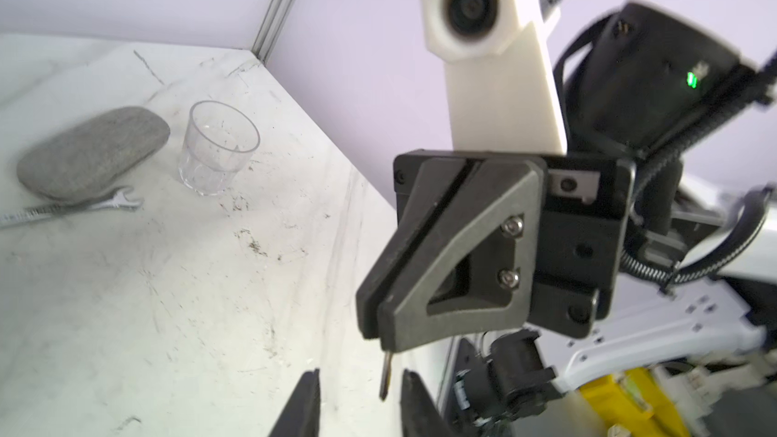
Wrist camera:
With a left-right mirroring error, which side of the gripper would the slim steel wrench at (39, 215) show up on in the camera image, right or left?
right
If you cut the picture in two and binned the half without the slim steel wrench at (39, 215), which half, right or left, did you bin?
right
